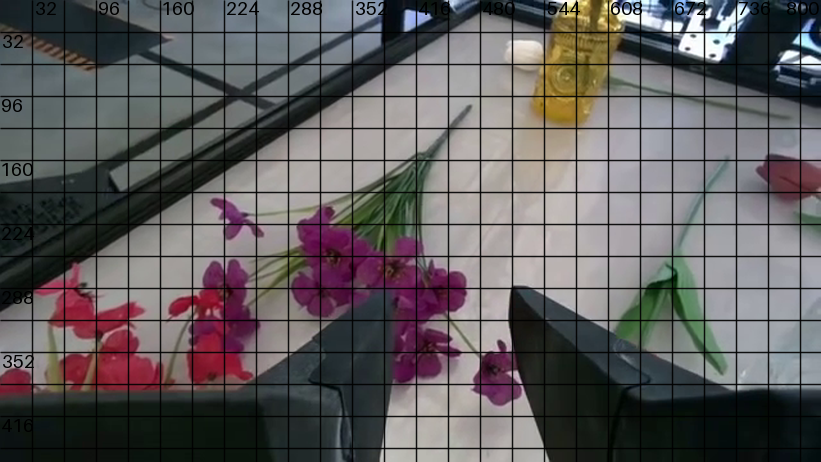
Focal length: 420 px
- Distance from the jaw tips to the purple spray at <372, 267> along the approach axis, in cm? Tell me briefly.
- Around 10.5 centimetres forward.
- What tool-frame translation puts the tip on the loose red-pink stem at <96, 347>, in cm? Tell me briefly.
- 16.1 centimetres to the left, 6.1 centimetres down and 6.8 centimetres forward to get there.
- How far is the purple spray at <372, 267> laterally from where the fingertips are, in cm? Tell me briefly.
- About 3.3 centimetres to the left.
